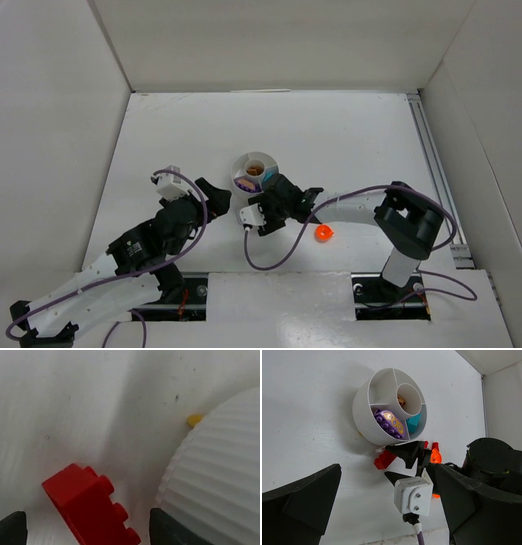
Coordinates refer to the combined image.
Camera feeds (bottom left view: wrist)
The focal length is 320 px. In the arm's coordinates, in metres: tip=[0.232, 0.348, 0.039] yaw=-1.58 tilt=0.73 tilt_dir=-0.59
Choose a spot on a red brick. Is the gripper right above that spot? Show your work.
Red brick: at (98, 530)
Where the gripper would land: (87, 516)
Gap right in the image ≈ -0.001 m
Gap up in the image ≈ -0.001 m
Image right, in the arm's axes = (cos(yaw), sin(yaw)) = (cos(-1.58), sin(-1.58)) = (-0.009, -1.000)
Image up, in the arm's axes = (-sin(yaw), cos(yaw)) = (1.000, -0.009)
Move = gap right × image right + gap up × image up = -0.001 × (-0.009, -1.000) + (-0.001) × (1.000, -0.009) = (-0.001, 0.001) m
New position = tip + move = (0.232, 0.348) + (-0.001, 0.001) = (0.231, 0.349) m
Length of the move = √((-0.001)² + 0.001²) = 0.001 m
Lined up (within 0.02 m)? 0.001 < 0.02, so yes
